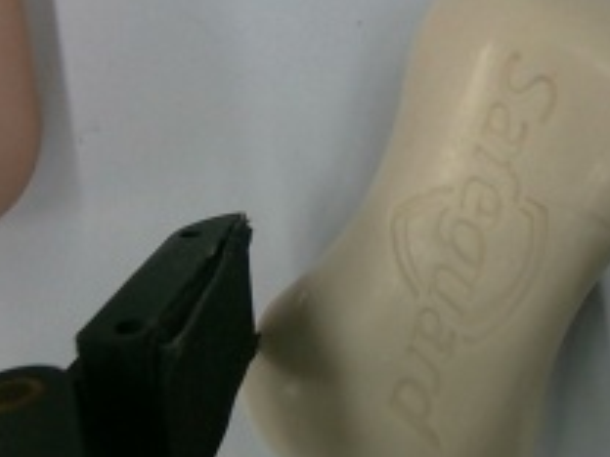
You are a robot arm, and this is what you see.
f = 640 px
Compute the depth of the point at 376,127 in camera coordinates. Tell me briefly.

Approximately 127 mm.

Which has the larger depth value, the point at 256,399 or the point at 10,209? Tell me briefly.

The point at 10,209.

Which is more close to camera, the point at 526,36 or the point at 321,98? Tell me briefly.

It looks like the point at 526,36 is nearer.

